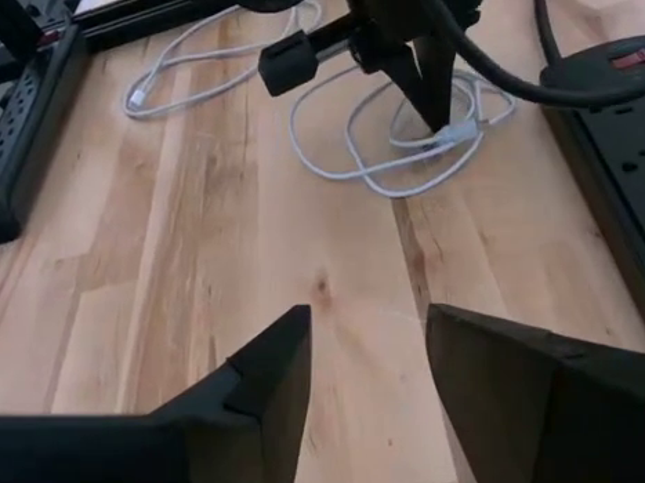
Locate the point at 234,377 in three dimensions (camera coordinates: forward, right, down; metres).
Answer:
(0.068, -0.013, 0.021)

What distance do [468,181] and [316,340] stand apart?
13.8cm

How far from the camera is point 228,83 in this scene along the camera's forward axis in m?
0.413

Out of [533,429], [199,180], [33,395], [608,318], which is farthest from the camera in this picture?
[199,180]

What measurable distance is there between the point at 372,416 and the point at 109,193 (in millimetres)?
281

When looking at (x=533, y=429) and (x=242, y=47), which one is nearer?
(x=533, y=429)

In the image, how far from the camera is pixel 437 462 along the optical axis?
0.645 ft

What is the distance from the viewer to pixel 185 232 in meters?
0.320

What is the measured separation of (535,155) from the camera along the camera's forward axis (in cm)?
28.0

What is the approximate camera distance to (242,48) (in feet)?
1.463

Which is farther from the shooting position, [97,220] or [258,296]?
[97,220]

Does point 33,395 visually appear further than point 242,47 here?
No

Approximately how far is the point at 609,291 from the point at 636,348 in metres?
0.030

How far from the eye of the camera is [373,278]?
0.851 feet

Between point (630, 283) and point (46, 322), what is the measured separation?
0.353m

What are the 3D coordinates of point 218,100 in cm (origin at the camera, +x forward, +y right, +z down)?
(40.6, -9.4, -12.8)

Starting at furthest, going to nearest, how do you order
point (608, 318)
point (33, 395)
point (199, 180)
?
point (199, 180), point (33, 395), point (608, 318)

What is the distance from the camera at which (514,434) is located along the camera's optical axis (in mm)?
71

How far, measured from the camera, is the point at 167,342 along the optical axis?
0.885ft

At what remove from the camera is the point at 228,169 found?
1.144 feet

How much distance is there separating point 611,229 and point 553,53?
6.43 inches

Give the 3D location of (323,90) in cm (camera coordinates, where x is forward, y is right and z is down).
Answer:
(37.4, 0.1, -12.6)

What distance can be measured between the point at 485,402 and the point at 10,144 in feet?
1.471
